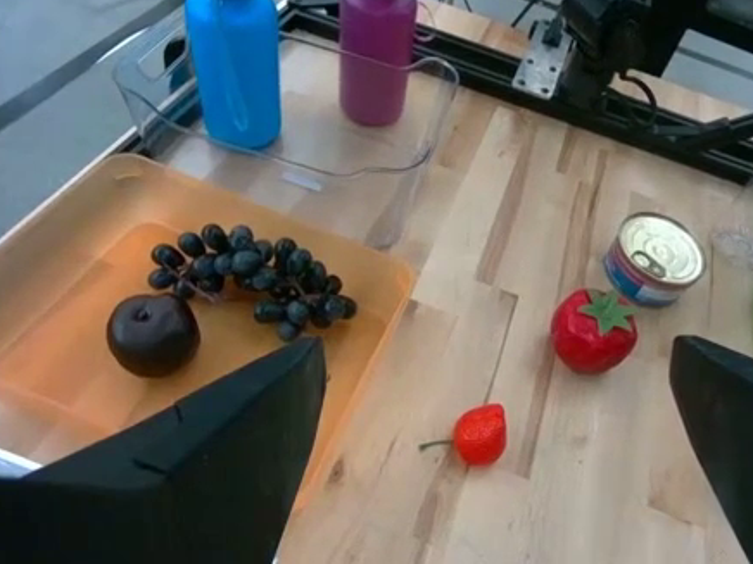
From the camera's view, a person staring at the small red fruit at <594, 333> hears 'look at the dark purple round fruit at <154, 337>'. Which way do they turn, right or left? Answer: left
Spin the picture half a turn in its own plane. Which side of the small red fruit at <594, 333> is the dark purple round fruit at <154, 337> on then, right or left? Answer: right
